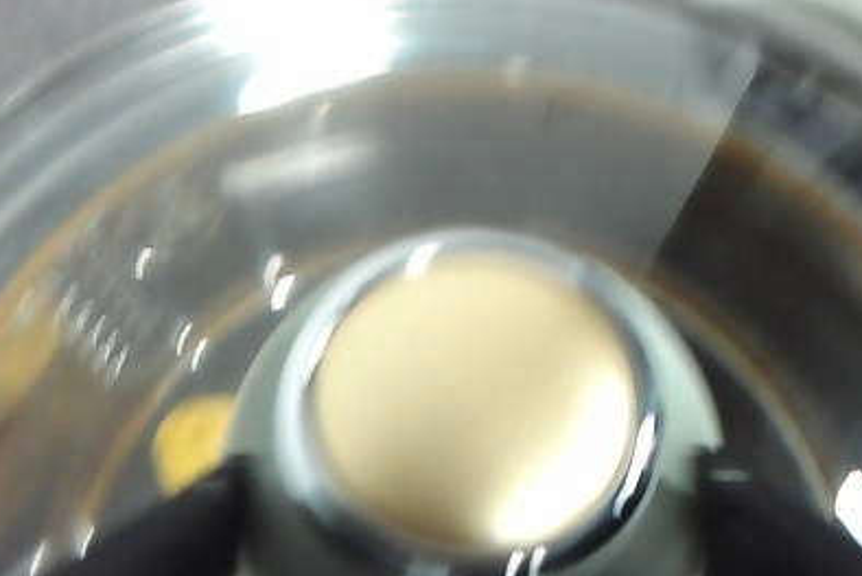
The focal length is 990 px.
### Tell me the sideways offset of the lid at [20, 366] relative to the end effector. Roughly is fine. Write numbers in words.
eighty-eight millimetres to the left

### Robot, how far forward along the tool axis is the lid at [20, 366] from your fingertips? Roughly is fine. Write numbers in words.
sixty-two millimetres

